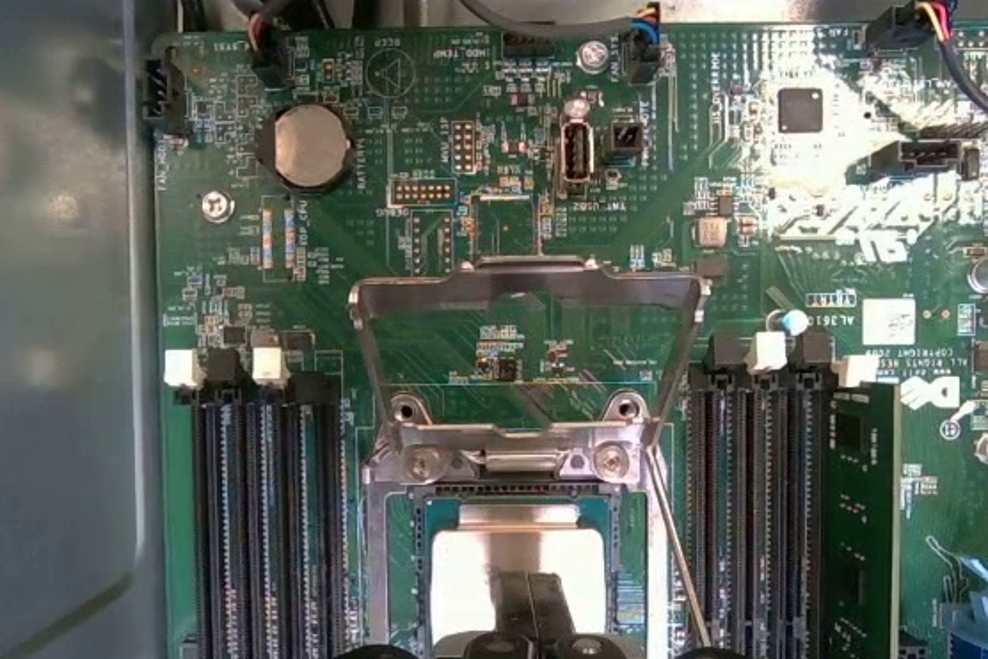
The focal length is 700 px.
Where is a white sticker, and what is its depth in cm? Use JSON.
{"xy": [889, 317], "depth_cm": 17.6}
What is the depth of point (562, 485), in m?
0.172
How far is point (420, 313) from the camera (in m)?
0.178
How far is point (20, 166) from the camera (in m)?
0.130
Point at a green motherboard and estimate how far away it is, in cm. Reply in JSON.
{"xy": [802, 167], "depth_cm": 17.5}
